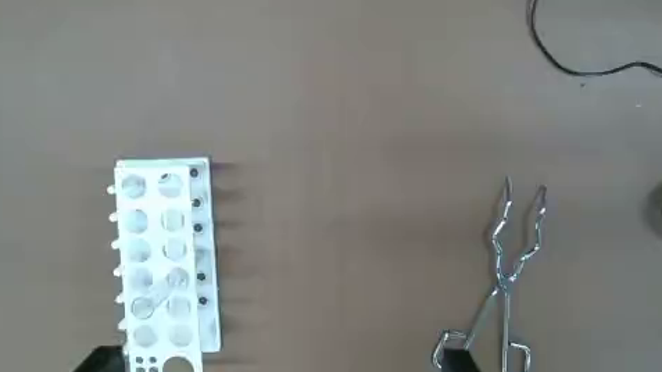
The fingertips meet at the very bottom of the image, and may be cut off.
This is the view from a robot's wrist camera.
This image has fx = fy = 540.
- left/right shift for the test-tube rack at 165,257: 0.138 m left.
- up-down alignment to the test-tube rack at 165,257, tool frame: 0.065 m down.
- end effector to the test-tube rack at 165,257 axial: 0.340 m.
